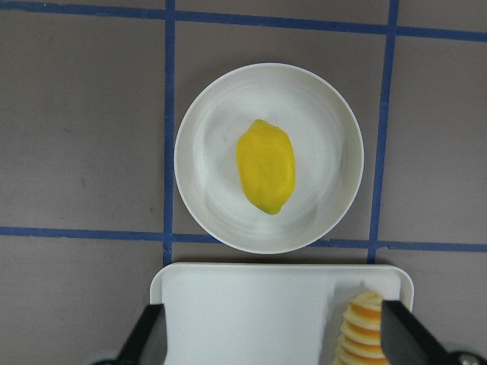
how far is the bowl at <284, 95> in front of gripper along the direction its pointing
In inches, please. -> That'd be 9.2 inches.
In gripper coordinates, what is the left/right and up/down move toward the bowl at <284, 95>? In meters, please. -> Move the gripper 0.030 meters to the right and 0.126 meters up.
